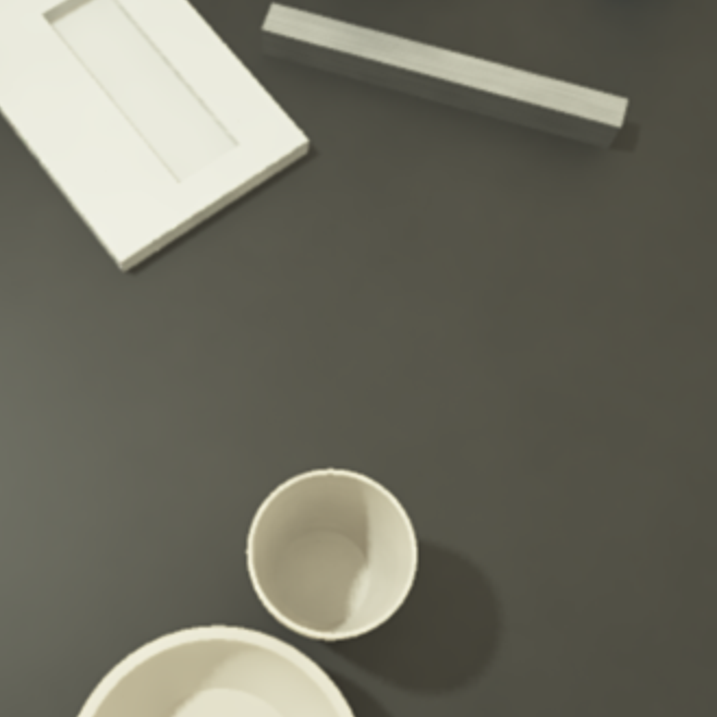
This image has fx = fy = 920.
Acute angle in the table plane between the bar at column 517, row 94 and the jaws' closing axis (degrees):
20
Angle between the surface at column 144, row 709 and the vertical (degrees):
40
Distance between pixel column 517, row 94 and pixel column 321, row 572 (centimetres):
27.7
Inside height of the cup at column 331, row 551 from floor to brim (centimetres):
7.0
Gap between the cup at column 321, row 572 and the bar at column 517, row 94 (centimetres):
24.4
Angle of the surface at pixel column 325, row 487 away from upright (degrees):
4
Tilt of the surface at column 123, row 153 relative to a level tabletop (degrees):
0
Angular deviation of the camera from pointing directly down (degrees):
22
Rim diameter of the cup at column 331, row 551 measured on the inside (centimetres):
6.5
